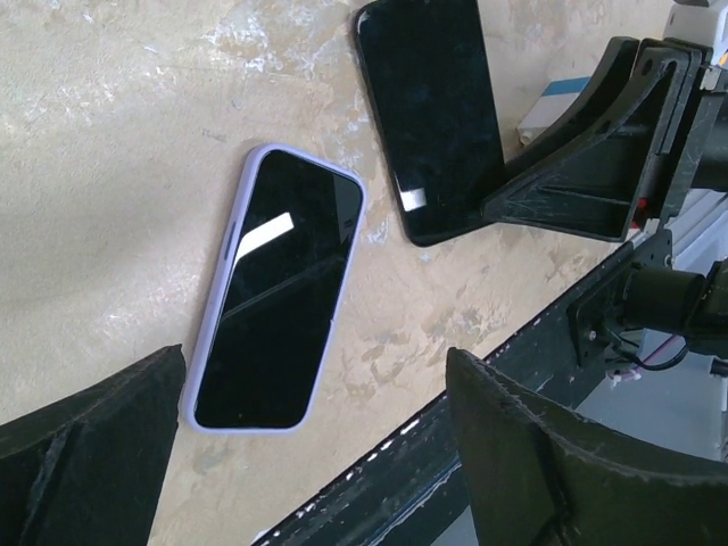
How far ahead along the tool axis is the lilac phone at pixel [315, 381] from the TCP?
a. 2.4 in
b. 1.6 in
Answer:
a. 2.4 in
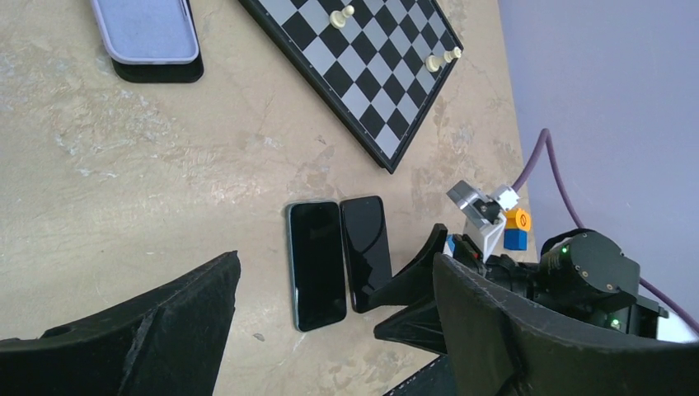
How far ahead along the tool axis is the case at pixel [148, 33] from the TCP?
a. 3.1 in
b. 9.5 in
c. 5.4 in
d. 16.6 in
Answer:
b. 9.5 in
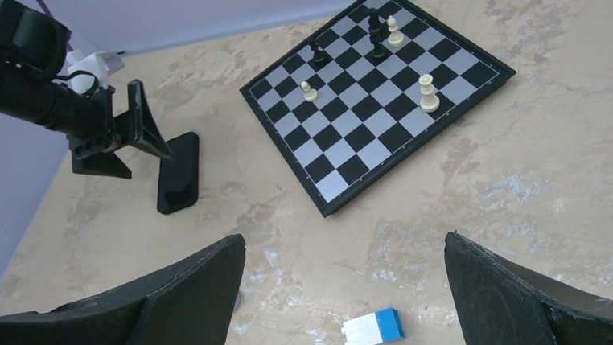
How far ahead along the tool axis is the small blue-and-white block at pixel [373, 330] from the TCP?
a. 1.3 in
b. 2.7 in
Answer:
b. 2.7 in
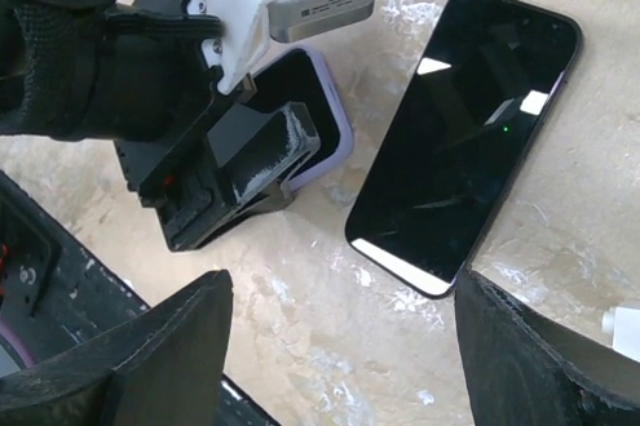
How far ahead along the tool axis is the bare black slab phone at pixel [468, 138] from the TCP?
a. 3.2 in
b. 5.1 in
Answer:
b. 5.1 in
